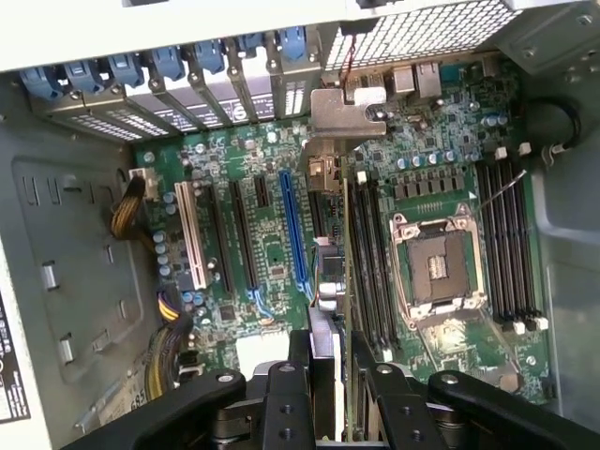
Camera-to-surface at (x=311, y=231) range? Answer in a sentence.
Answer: Along the camera's viewing axis, the surface at (x=311, y=231) is 30.5cm out.
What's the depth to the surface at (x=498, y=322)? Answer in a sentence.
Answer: The z-distance from the camera to the surface at (x=498, y=322) is 31.5cm.
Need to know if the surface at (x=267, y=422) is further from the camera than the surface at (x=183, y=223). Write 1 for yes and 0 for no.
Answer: 0
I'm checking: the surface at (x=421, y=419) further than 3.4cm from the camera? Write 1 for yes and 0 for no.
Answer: 1
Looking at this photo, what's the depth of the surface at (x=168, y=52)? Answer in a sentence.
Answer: Looking through the camera, the surface at (x=168, y=52) is about 17.1cm away.
